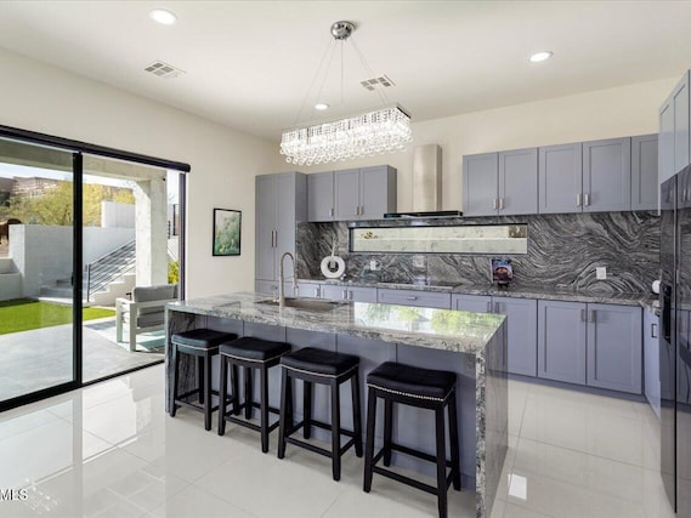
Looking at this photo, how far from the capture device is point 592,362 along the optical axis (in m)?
3.63

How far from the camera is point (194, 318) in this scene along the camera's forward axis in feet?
10.8

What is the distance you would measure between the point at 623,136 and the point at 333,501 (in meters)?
4.31

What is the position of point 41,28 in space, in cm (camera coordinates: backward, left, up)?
(-270, 228, 173)

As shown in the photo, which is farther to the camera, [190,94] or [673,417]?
[190,94]

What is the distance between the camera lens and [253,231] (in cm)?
558

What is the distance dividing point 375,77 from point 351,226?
2.28 meters

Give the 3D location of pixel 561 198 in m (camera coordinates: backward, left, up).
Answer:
(-3.94, -2.22, 0.63)

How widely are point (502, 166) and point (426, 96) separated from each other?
114 centimetres

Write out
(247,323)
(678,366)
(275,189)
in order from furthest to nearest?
(275,189) > (247,323) > (678,366)

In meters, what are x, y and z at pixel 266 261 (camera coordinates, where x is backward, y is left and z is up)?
(-5.53, 1.19, -0.04)

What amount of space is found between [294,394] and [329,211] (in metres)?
3.03

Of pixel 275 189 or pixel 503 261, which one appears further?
pixel 275 189

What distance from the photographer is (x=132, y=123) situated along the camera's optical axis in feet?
12.9

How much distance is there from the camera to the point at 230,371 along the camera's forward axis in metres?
3.13

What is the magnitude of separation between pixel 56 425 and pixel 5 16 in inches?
120

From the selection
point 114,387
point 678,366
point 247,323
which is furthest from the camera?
point 114,387

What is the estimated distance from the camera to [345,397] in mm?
2578

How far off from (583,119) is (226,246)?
4519 mm

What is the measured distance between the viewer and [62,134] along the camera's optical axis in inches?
132

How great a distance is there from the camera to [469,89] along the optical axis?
396cm

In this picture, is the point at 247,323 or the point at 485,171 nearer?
the point at 247,323

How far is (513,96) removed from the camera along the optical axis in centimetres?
416
